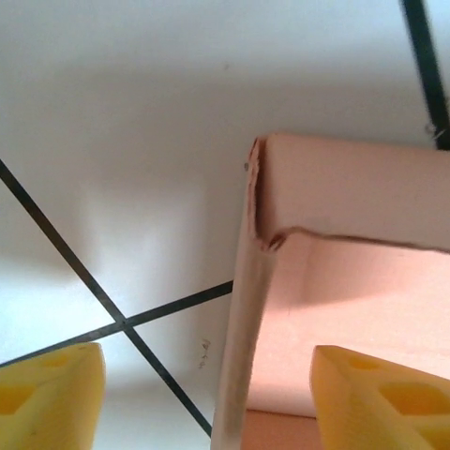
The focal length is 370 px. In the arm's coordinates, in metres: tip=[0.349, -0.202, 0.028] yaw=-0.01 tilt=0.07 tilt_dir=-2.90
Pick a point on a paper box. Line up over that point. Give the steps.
Paper box: at (329, 264)
Spot straight below the gripper: (211, 307)
Error right in the picture: about 0.032 m
Error up in the picture: about 0.018 m
Picture right, in the arm's axes = (cos(yaw), sin(yaw)) = (cos(-0.01), sin(-0.01)) = (1.000, -0.010)
Picture up, in the arm's axes = (-sin(yaw), cos(yaw)) = (0.010, 1.000)
Move = error right * picture right + error up * picture up = 0.032 * (1.000, -0.010) + 0.018 * (0.010, 1.000) = (0.032, 0.018) m
New position = tip + move = (0.349, -0.202) + (0.032, 0.018) = (0.381, -0.184) m
Distance to move = sqrt(0.032^2 + 0.018^2) = 0.037 m
Lined up already (within 0.02 m)? 0.037 >= 0.02, so no
